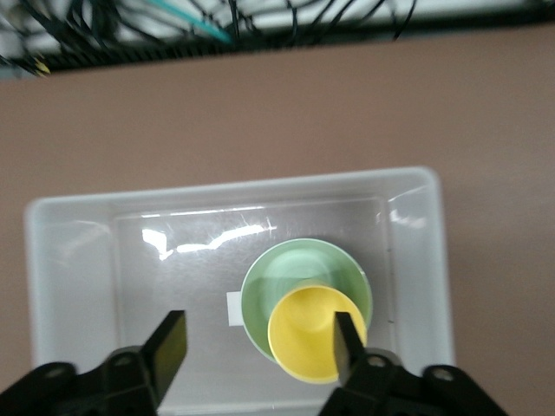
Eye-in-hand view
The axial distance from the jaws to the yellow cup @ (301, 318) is 0.150 meters.
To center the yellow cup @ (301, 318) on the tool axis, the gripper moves 0.030 meters to the right and 0.052 meters down.
